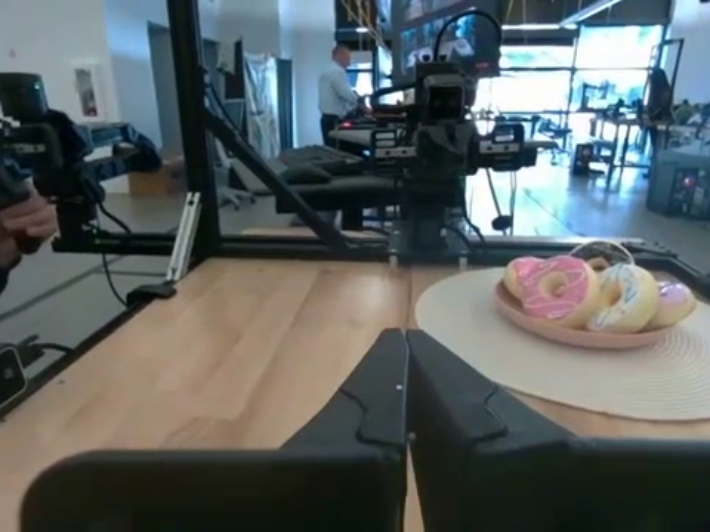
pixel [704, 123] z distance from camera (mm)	4334
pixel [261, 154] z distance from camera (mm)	773
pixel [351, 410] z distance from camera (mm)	68
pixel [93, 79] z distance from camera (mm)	4423
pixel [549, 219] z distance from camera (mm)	4008
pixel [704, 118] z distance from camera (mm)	4516
